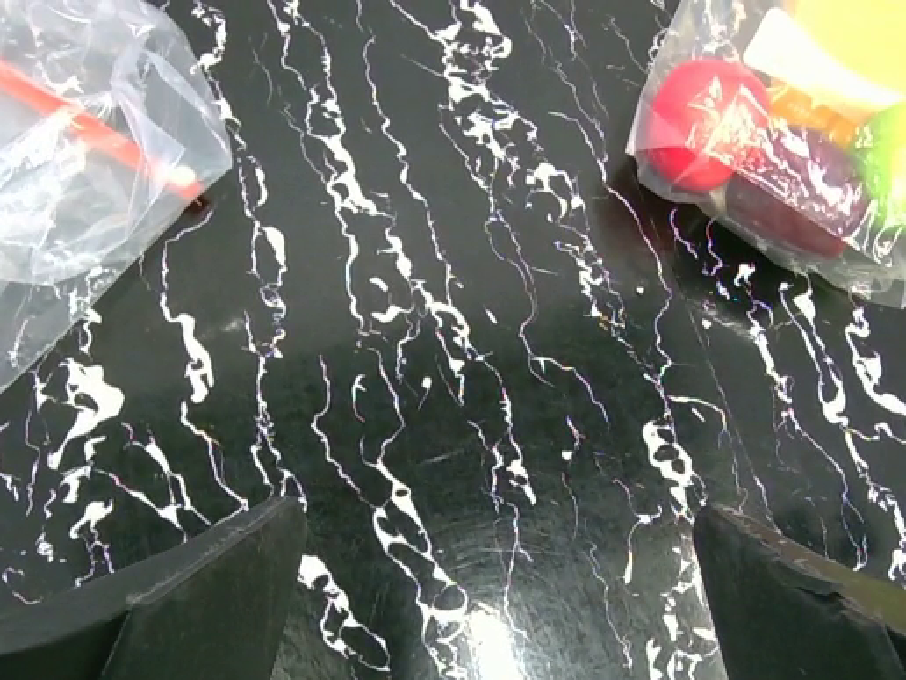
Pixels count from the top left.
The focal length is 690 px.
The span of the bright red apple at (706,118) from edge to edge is 8.5 cm.
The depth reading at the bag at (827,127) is 44.0 cm.
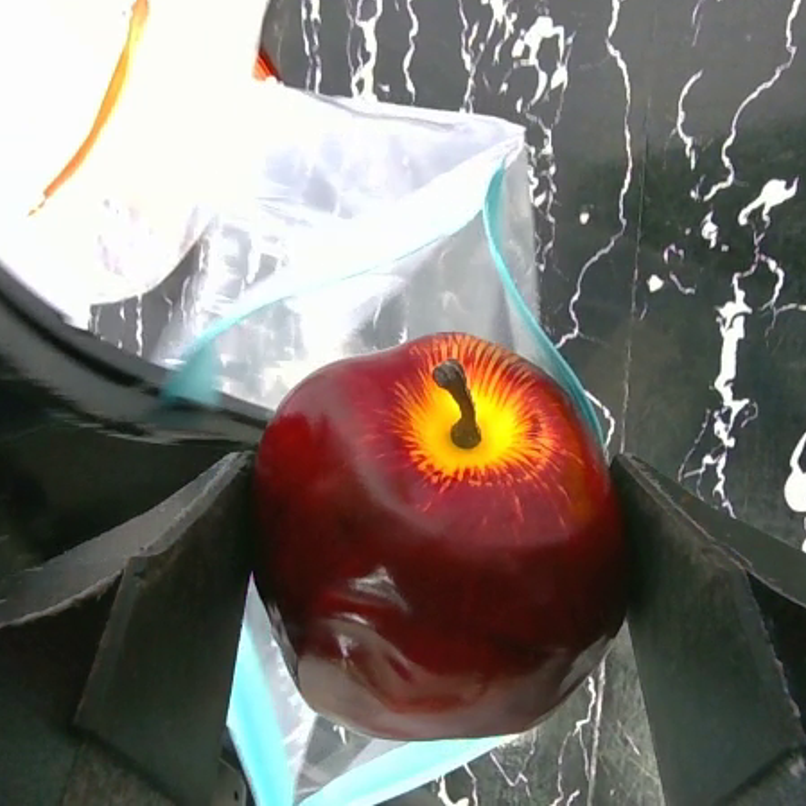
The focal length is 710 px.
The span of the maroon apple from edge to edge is 6.5 cm.
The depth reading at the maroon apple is 10.7 cm.
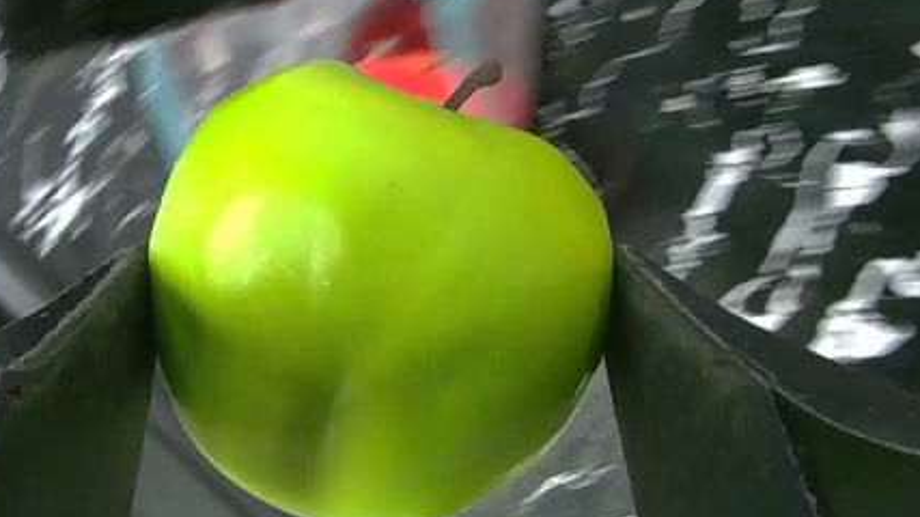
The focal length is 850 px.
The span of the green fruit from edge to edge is 7.0 cm.
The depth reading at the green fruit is 11.1 cm.
